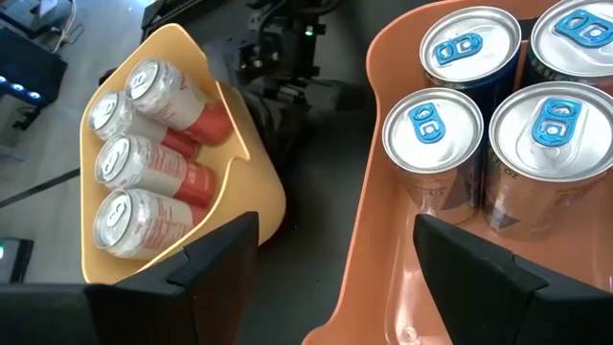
Sliding the camera sideways to centre the pink cans at 154,187, which way should it move, left or right? left
Suppose an object were set at the exact midpoint of the soda cans at 445,135 and the pink cans at 154,187. Would it show up left of the soda cans at 445,135 in the image? yes
If you rotated this photo by 180 degrees, would the soda cans at 445,135 be the lower of the two, compared with the pink cans at 154,187? yes
